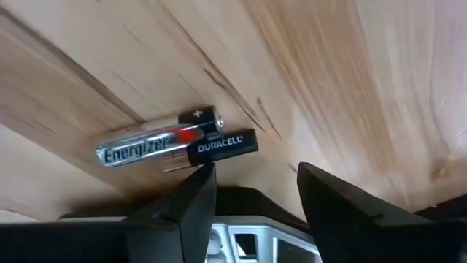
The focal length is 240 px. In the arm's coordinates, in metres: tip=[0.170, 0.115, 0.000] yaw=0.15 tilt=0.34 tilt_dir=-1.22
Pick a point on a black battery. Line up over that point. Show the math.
Black battery: at (222, 143)
Spot straight below the gripper: (257, 149)
Error right in the image ≈ -0.018 m
Error up in the image ≈ 0.013 m
Image right, in the arm's axes = (cos(yaw), sin(yaw)) = (cos(0.15), sin(0.15)) = (0.989, 0.149)
Image up, in the arm's axes = (-sin(yaw), cos(yaw)) = (-0.149, 0.989)
Move = error right · image right + error up · image up = -0.018 · (0.989, 0.149) + 0.013 · (-0.149, 0.989) = (-0.020, 0.010) m
New position = tip + move = (0.170, 0.115) + (-0.020, 0.010) = (0.150, 0.125) m
Length of the move = √((-0.020)² + 0.010²) = 0.022 m
Lined up before moving (within 0.02 m)? 0.022 ≥ 0.02, so no
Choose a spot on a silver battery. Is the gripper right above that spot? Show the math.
Silver battery: at (157, 146)
Spot straight below the gripper: (257, 149)
Error right in the image ≈ -0.045 m
Error up in the image ≈ 0.016 m
Image right, in the arm's axes = (cos(yaw), sin(yaw)) = (cos(0.15), sin(0.15)) = (0.989, 0.149)
Image up, in the arm's axes = (-sin(yaw), cos(yaw)) = (-0.149, 0.989)
Move = error right · image right + error up · image up = -0.045 · (0.989, 0.149) + 0.016 · (-0.149, 0.989) = (-0.047, 0.009) m
New position = tip + move = (0.170, 0.115) + (-0.047, 0.009) = (0.123, 0.124) m
Length of the move = √((-0.047)² + 0.009²) = 0.048 m
Lined up (within 0.02 m)? 0.048 ≥ 0.02, so no
